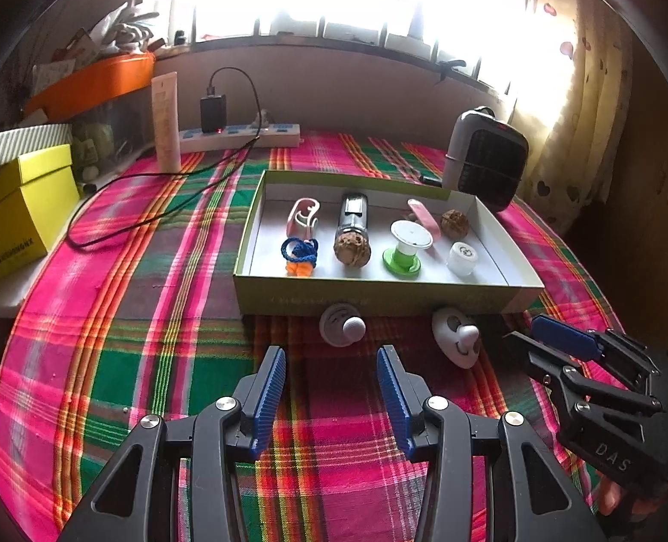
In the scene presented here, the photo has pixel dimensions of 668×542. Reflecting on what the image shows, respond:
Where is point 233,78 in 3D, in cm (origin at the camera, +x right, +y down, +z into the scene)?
(-20.9, -41.2, 41.9)

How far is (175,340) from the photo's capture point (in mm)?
140

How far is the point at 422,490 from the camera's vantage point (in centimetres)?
9.5

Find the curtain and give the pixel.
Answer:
(579,123)

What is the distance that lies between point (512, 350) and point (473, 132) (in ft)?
0.876

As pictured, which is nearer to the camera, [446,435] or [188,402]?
[446,435]

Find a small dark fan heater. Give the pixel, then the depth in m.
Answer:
(487,166), 0.282 m

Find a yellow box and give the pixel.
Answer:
(26, 209)

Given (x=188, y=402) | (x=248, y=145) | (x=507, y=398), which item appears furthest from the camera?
(x=248, y=145)

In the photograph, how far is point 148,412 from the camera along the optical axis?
10.4 centimetres

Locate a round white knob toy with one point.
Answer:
[341, 329]

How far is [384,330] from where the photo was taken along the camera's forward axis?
16.7 centimetres

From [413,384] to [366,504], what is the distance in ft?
0.238

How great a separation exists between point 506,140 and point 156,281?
1.338 feet

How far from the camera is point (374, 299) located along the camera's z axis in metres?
0.158

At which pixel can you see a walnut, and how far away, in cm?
(351, 248), 18.6 cm

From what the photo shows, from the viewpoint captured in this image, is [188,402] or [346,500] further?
[188,402]

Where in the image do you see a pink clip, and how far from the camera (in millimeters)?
(303, 217), 222 millimeters

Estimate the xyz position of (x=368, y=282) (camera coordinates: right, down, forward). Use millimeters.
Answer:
(20, 7, 147)

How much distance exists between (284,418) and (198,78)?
618mm

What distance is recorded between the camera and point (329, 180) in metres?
0.250

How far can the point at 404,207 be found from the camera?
27.8cm

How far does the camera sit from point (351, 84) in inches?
18.88
